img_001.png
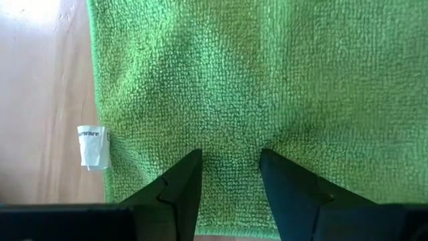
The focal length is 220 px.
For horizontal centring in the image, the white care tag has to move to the right.
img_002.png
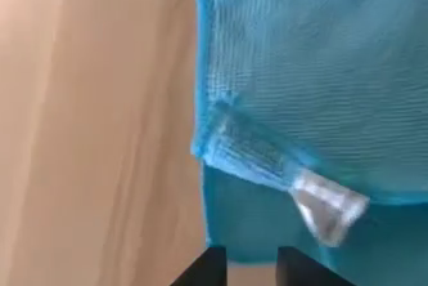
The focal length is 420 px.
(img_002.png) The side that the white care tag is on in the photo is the right.
